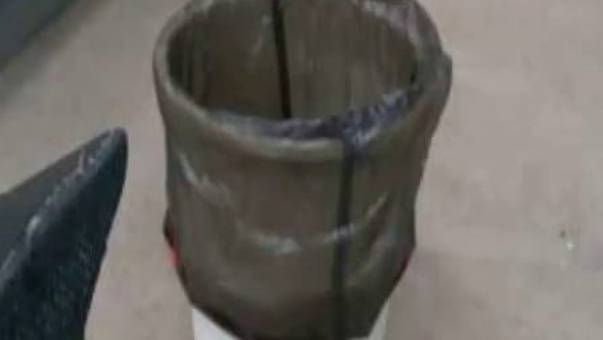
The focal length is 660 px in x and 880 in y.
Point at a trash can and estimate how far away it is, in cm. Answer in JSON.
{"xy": [293, 190], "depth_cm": 47.8}
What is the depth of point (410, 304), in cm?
73.1
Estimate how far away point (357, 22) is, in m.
0.647
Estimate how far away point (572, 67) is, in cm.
118.7
